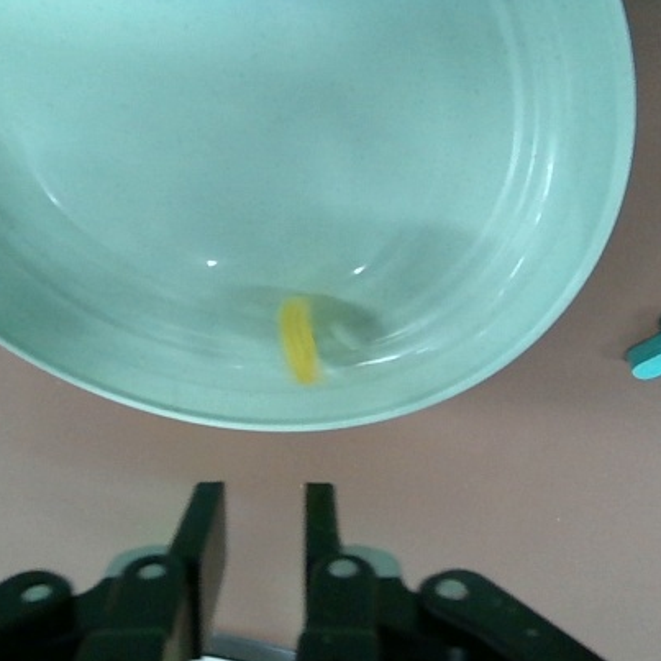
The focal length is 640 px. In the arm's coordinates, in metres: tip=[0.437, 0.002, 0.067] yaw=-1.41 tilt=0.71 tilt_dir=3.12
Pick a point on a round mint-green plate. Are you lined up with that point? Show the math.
Round mint-green plate: pixel (135, 115)
Going straight down, the gripper lands at: (298, 335)
Error right in the image ≈ -0.044 m
Error up in the image ≈ 0.072 m
Image right, in the arm's axes = (cos(yaw), sin(yaw)) = (cos(-1.41), sin(-1.41)) = (0.160, -0.987)
Image up, in the arm's axes = (-sin(yaw), cos(yaw)) = (0.987, 0.160)
Move = error right * image right + error up * image up = -0.044 * (0.160, -0.987) + 0.072 * (0.987, 0.160) = (0.064, 0.055) m
Goal = tip + move = (0.437, 0.002) + (0.064, 0.055) = (0.501, 0.057) m
Length of the move = sqrt(0.064^2 + 0.055^2) = 0.084 m
Lined up (within 0.02 m)? 0.084 >= 0.02, so no
